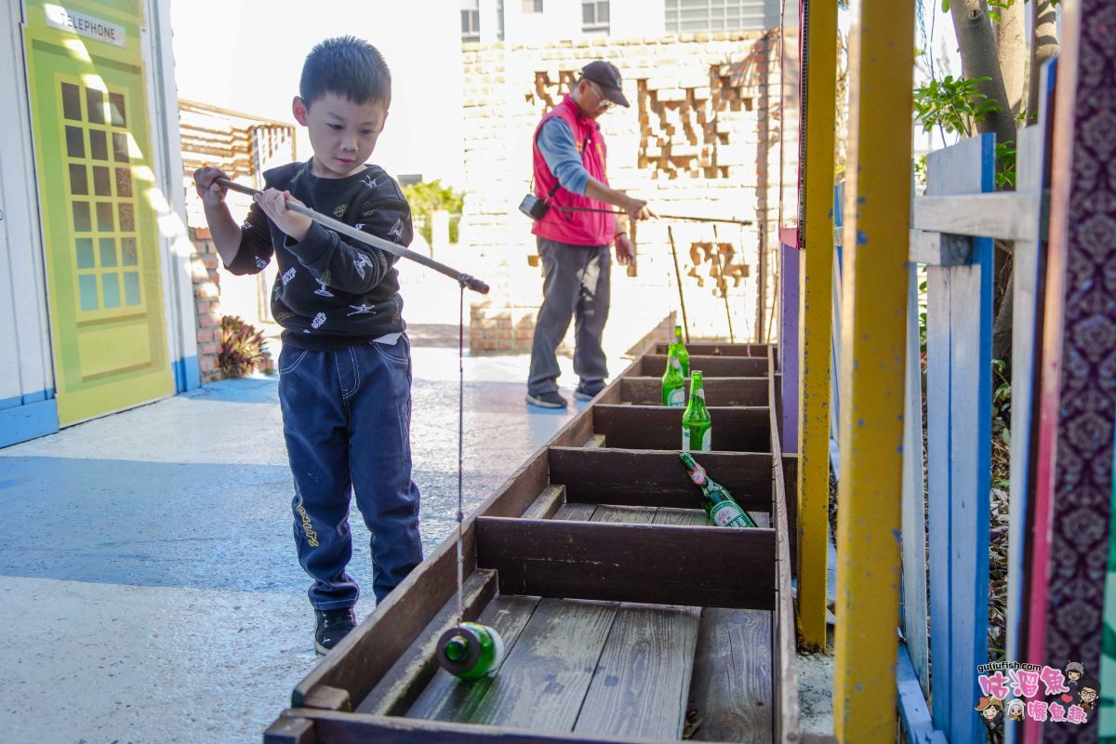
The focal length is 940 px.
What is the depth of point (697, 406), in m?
3.908
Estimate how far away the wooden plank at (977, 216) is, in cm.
147.5
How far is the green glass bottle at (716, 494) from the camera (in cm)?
325.4
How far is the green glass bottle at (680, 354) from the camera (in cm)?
531.6
